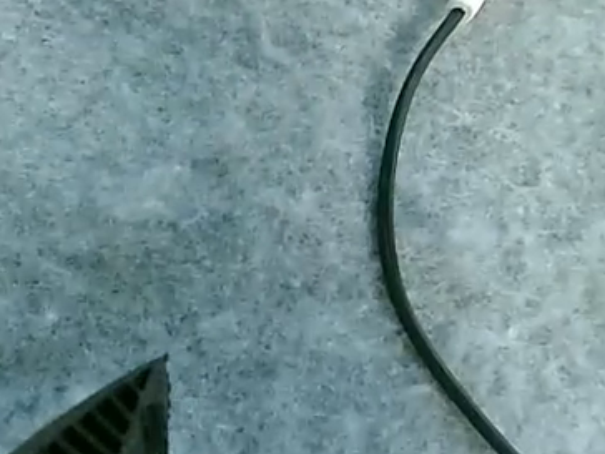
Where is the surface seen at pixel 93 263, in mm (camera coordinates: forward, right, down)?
(220, -62, 11)

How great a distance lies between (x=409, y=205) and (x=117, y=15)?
114mm

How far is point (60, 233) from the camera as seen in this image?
221 mm

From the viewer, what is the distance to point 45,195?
0.734ft

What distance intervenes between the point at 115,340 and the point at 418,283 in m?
0.088

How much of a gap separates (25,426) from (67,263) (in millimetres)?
49

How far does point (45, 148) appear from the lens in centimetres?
22.9

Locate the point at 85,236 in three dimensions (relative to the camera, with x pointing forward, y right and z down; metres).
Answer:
(0.221, -0.065, 0.003)

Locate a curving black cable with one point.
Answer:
(388, 228)

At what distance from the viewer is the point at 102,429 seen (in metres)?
0.110

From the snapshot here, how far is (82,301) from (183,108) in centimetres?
6.9

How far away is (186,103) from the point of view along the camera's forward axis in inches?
9.38

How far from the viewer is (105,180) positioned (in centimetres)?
22.7

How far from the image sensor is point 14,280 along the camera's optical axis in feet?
0.710

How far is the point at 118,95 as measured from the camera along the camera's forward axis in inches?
9.36
